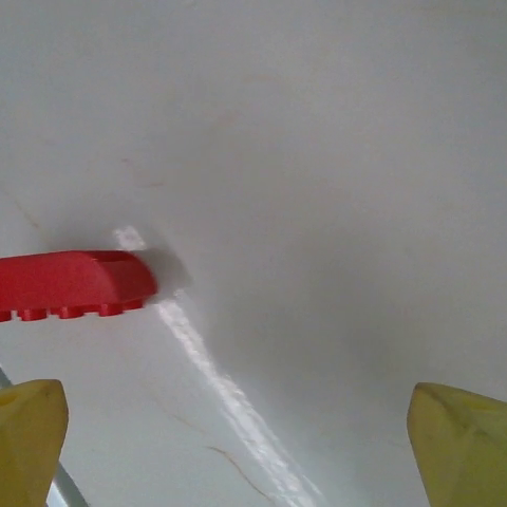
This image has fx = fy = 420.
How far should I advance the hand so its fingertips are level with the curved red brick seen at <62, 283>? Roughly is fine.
5 cm
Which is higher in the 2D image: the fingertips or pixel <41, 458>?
The fingertips
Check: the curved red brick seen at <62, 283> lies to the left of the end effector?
Yes
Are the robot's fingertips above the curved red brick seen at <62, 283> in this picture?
No
